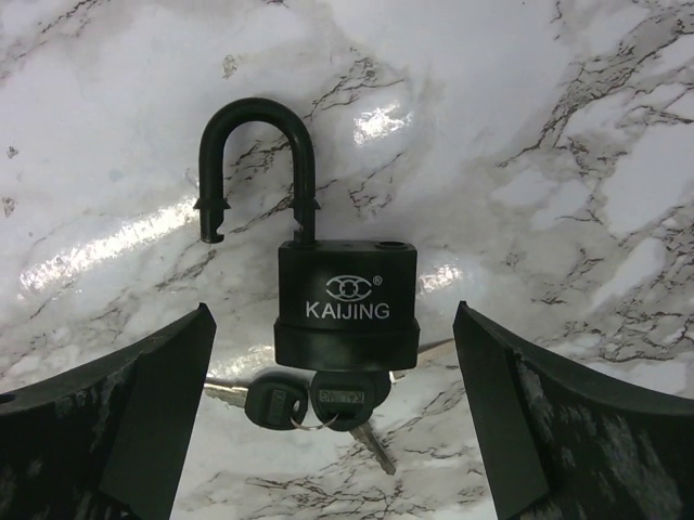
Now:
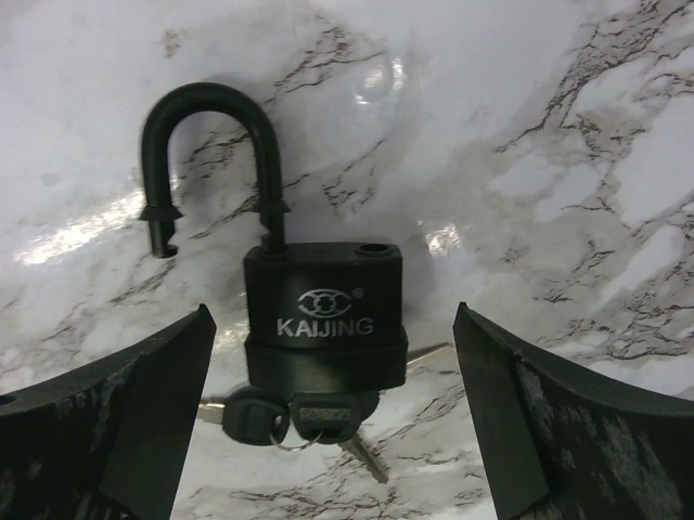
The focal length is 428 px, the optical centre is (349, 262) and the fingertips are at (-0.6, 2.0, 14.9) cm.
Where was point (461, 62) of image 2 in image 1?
[469, 89]
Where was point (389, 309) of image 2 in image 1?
[405, 296]
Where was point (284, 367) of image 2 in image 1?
[309, 347]
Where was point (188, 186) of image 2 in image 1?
[232, 186]
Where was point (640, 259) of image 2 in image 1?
[626, 267]
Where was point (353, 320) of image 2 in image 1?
[372, 305]
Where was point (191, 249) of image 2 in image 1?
[230, 242]
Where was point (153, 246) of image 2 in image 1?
[202, 233]
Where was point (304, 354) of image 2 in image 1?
[327, 335]
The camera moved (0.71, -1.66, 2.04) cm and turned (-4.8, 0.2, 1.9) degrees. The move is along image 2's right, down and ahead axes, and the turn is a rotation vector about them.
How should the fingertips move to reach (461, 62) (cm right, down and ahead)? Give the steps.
Same point in image 1: (469, 89)
Lens distortion: small
Corrected for the turn = (469, 89) rotated by (4.8, -0.2, -1.9) degrees = (465, 42)
Parallax in y = 42 - 62 = -20 px
Pixels from centre = 42 - 262 = -220 px
Depth = (focal length * move down - pixels from centre * move ahead) / parallax = (428 * (-1.66) - (-220) * 2.04) / (-20) = (-710.48 - (-448.8)) / (-20) = -261.68 / (-20) = 13.1 cm
Right of the camera = (x - centre x) * depth / focal length = (461 - 349) * 13.1 / 428 = 3.4 cm
Down from the camera = (y - centre y) * depth / focal length = (62 - 262) * 13.1 / 428 = -6.1 cm
Offset = (right, down, depth) - fingertips = (3.4, -6.1, 13.1) - (-0.6, 2.0, 14.9) = (4.0, -8.1, -1.8) cm
Is that point where the fingertips would close? no
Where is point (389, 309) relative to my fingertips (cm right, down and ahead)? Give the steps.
Same point in image 1: (405, 296)
Lens distortion: small
Corrected for the turn = (405, 296) rotated by (4.8, -0.2, -1.9) degrees = (404, 258)
Parallax in y = 258 - 309 = -51 px
Pixels from centre = 258 - 262 = -4 px
Depth = (focal length * move down - pixels from centre * move ahead) / parallax = (428 * (-1.66) - (-4) * 2.04) / (-51) = (-710.48 - (-8.16)) / (-51) = -702.32 / (-51) = 13.8 cm
Right of the camera = (x - centre x) * depth / focal length = (389 - 349) * 13.8 / 428 = 1.3 cm
Down from the camera = (y - centre y) * depth / focal length = (309 - 262) * 13.8 / 428 = 1.5 cm
Offset = (right, down, depth) - fingertips = (1.3, 1.5, 13.8) - (-0.6, 2.0, 14.9) = (1.9, -0.5, -1.1) cm
Is that point where the fingertips would close? maybe
